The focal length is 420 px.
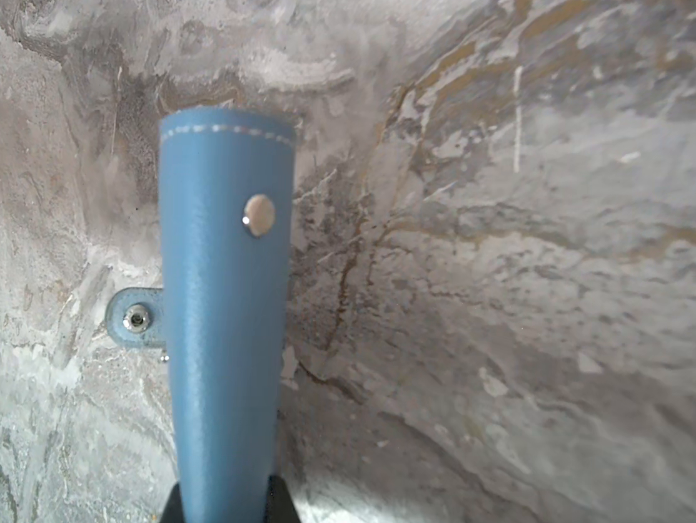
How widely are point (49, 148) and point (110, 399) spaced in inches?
6.52

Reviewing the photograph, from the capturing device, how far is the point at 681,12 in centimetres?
11.6

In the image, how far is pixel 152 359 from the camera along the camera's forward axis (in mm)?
171

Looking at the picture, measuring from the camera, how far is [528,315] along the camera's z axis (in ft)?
0.389

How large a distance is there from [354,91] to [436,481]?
4.38 inches

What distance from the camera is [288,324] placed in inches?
5.69

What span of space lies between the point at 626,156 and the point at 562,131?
14 millimetres

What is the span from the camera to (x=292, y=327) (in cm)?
14.4

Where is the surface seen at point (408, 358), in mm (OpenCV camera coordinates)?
(15, 26, 128)

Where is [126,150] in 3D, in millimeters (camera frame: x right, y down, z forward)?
(-114, -54, 196)

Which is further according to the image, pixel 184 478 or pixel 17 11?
pixel 17 11

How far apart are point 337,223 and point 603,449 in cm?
8.1

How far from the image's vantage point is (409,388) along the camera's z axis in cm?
12.6

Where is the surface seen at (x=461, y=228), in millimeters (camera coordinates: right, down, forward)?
(28, -8, 127)

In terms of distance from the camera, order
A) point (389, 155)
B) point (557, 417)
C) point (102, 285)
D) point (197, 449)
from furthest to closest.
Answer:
point (102, 285) → point (389, 155) → point (557, 417) → point (197, 449)

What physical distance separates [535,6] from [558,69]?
18 mm

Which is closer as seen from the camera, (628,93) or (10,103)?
(628,93)

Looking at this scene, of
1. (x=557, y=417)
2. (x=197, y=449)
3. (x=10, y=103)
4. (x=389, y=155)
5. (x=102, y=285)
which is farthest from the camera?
(x=10, y=103)

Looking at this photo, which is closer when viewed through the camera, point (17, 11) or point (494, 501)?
point (494, 501)

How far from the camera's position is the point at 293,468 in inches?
5.39

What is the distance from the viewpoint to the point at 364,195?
0.139 metres

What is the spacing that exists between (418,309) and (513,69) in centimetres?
6.4

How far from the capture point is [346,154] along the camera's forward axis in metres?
0.144
